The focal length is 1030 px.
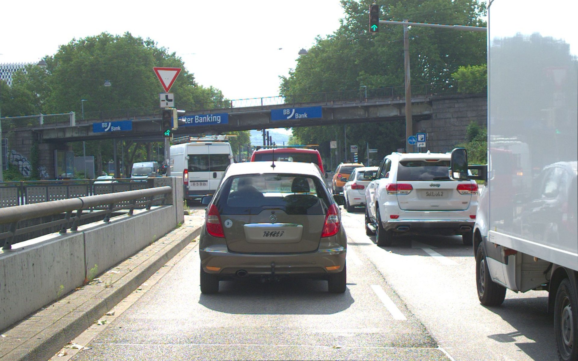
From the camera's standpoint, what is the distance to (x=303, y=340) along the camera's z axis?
916cm

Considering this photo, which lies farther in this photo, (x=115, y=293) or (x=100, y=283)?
(x=100, y=283)

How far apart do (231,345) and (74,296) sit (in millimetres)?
2879

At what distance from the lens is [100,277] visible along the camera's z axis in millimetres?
12595

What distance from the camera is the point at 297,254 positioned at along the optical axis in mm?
12224

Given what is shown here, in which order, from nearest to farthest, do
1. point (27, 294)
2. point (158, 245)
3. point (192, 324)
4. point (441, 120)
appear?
point (27, 294)
point (192, 324)
point (158, 245)
point (441, 120)

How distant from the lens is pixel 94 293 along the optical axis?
1132cm

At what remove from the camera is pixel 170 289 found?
13.0 meters

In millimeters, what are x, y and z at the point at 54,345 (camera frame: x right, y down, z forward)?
(-1849, 1330, 8201)

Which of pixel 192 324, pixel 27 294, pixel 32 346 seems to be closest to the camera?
pixel 32 346

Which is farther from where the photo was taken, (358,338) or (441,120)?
(441,120)

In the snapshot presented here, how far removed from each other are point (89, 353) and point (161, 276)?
5939 millimetres

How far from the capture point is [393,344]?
9.05 meters

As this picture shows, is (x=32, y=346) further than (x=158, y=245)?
No

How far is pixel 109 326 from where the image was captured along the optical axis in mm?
9951

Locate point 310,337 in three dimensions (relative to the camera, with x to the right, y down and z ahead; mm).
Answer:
(217, 1455, 9422)

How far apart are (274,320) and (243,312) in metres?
0.73

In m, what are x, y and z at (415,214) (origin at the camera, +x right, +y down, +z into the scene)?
(2.35, 0.69, 18.88)

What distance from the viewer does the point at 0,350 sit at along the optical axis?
7.98 m

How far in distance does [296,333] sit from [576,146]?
374cm

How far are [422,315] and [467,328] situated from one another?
29.0 inches

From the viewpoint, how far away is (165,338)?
933 cm

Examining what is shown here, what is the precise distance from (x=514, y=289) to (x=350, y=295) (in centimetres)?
273
